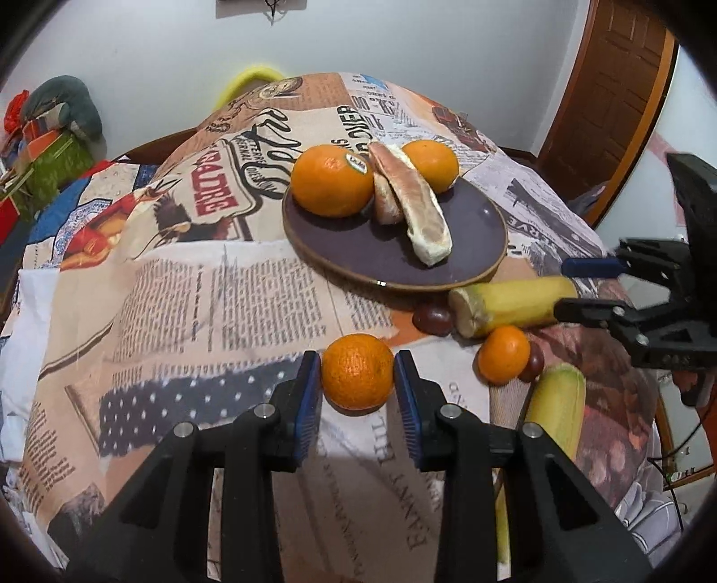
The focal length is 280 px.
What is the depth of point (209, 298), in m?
0.160
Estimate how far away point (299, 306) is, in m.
0.167
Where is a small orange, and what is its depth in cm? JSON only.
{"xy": [357, 371], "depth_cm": 10.6}
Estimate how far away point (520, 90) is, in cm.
132.7
